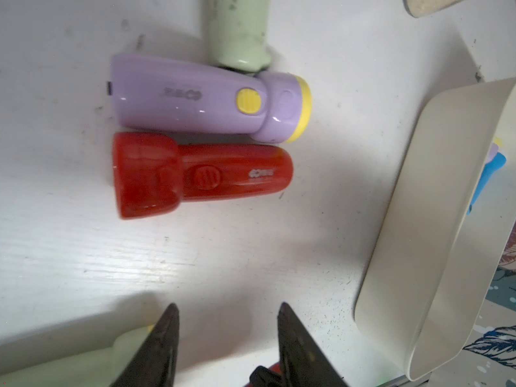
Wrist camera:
[INFO] the loose red flashlight seen at <203, 173> depth from viewpoint: 4.9 inches
[INFO] distance from camera to the pale green flashlight seen at <237, 33>: 4.9 inches
[INFO] length (the lilac flashlight seen at <203, 97>): 4.4 inches
